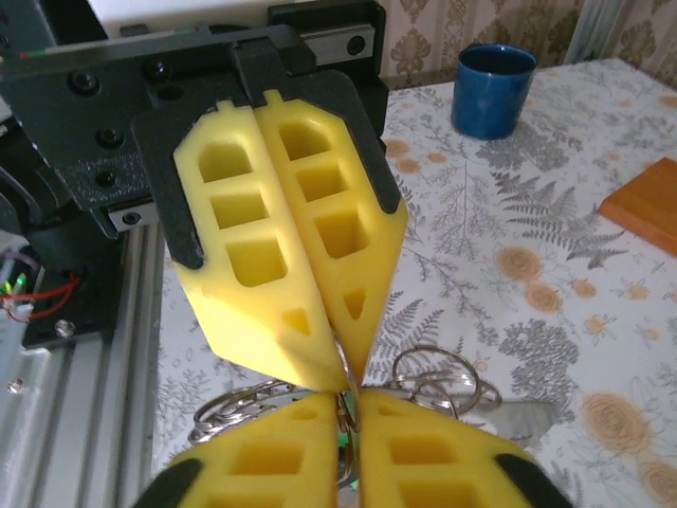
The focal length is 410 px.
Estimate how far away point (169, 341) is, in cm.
33.5
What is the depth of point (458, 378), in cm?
30.5
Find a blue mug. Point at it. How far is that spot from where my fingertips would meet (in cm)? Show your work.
Where the fingertips would meet: pixel (346, 411), depth ≈ 9.3 cm
Blue mug: pixel (494, 76), depth ≈ 44.8 cm
Ahead = object depth − fingertip depth = 44.8 − 9.3 = 35.5 cm
Right of the fingertips ≈ 16.6 cm
Down from the fingertips ≈ -22.9 cm
Straight-line distance = √(ahead² + right² + down²) = √(35.5² + 16.6² + (-22.9)²) = 45.4 cm
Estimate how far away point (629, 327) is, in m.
0.328
